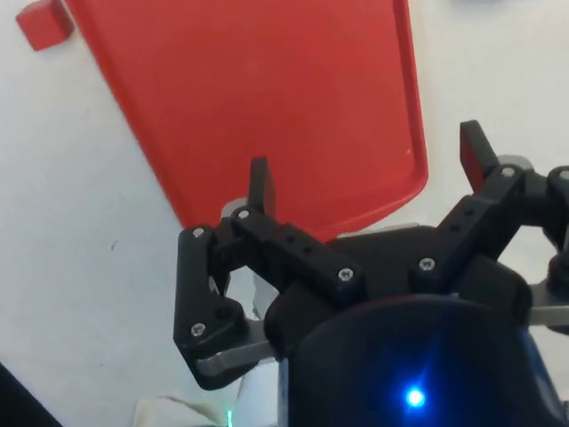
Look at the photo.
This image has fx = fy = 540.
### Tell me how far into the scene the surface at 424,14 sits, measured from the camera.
0.455 m

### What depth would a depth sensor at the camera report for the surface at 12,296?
0.635 m

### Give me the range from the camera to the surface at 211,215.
0.573 m

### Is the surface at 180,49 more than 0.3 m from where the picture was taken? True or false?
True

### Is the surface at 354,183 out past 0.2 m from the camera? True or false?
True

